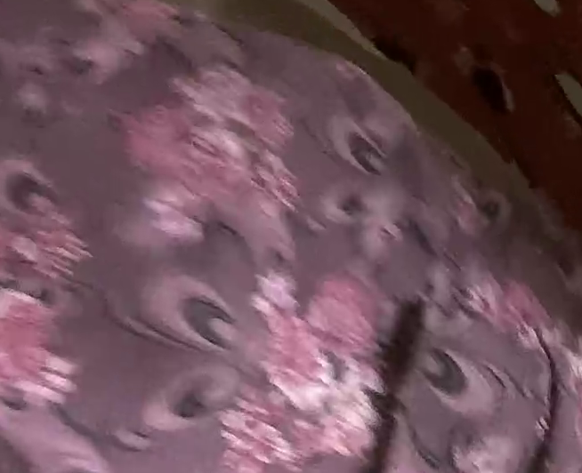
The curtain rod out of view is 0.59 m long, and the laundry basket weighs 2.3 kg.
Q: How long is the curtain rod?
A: The curtain rod is 0.59 m long.
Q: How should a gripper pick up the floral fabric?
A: It should pinch a fold or an edge gently and lift slowly, so that the cloth doesn't snag or stretch.
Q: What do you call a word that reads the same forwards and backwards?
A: It is called a palindrome.
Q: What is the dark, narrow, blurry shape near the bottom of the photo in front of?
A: It is in front of the patterned fabric.
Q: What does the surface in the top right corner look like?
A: It is a dark reddish-brown surface with some pale and dark spots.
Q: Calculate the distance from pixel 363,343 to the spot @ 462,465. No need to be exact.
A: roughly 6 centimeters
